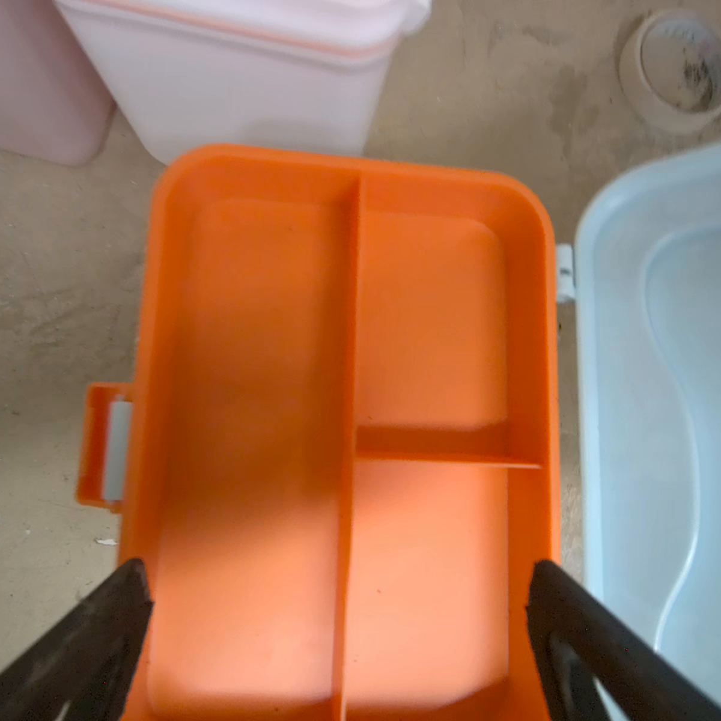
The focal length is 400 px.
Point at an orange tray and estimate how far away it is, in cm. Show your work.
Position in the image: (338, 509)
Opposite edges: (85, 433), (557, 433)
Span in the image = 557 − 85 = 472 px
Physical span ≈ 18.8 cm
Distance = focal length × physical span ÷ span in the image = 400 × 18.8 ÷ 472 = 15.9 cm
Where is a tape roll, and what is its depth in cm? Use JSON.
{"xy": [679, 79], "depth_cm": 33.6}
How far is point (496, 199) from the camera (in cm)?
17.0
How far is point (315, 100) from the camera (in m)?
0.196
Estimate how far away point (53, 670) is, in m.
0.065
